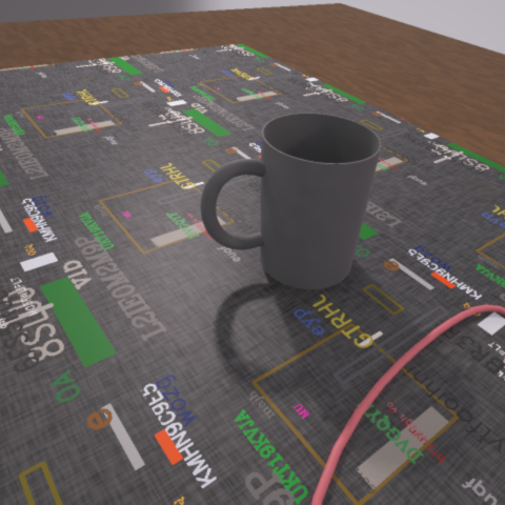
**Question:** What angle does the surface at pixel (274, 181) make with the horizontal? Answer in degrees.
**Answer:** Roughly 88 deg

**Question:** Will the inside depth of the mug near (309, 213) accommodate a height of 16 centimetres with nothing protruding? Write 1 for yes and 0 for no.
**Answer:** 0

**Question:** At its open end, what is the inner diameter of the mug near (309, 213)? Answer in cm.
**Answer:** Roughly 7 centimetres

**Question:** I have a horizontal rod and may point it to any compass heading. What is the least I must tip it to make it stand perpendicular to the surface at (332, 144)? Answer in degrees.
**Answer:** Roughly 1 deg

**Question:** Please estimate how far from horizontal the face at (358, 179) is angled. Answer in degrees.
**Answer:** Roughly 89 deg

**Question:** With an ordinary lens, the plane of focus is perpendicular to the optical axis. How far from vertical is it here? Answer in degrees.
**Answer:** Roughly 38 deg

